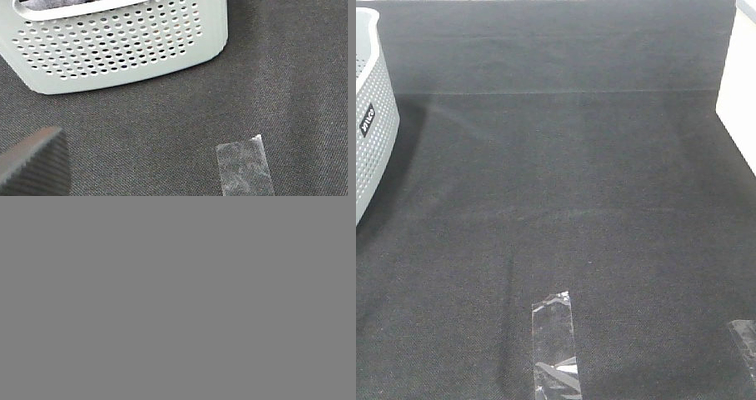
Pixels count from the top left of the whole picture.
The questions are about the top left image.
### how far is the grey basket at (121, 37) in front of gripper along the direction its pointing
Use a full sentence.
The grey basket at (121, 37) lies ahead of the gripper tips, along the gripper axis, by 10.4 in.

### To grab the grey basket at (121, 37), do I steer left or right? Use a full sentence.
In the photo, the grey basket at (121, 37) is found to the left of the gripper.

